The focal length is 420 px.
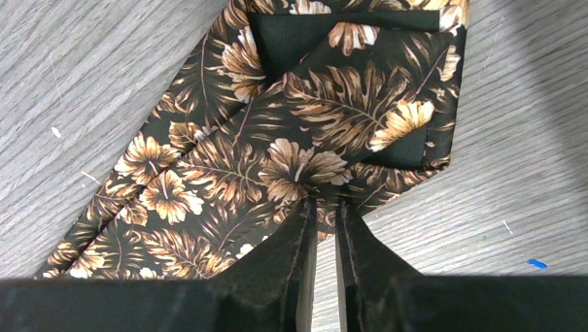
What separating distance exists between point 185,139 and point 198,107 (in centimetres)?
1.4

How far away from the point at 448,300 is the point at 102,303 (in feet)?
0.089

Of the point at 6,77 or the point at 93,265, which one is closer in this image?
the point at 6,77

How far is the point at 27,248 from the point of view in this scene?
0.198 m

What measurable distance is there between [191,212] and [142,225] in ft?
0.081

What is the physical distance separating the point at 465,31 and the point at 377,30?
0.072 feet

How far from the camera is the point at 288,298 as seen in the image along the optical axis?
76 mm

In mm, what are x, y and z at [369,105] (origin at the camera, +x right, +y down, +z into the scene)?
(22, -17, 117)

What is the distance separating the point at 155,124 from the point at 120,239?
0.062m

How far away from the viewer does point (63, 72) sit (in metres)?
0.136

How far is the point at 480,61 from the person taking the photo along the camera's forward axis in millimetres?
109

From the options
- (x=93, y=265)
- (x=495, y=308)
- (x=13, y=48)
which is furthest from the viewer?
(x=93, y=265)

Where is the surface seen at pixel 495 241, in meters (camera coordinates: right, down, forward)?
(0.073, 0.027, 0.147)

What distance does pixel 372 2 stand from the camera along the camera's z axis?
10.3 centimetres

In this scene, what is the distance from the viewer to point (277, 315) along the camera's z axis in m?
0.062

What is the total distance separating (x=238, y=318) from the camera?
1.74 inches

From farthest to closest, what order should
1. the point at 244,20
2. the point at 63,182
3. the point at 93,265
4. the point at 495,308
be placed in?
the point at 93,265
the point at 63,182
the point at 244,20
the point at 495,308

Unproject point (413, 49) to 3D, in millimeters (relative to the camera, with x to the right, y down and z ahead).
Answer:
(31, -30, 106)

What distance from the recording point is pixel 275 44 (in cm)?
11.6

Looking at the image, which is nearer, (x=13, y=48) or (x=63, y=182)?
(x=13, y=48)

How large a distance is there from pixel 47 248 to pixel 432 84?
17.9cm

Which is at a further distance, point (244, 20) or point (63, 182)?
point (63, 182)

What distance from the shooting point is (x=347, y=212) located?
129 millimetres
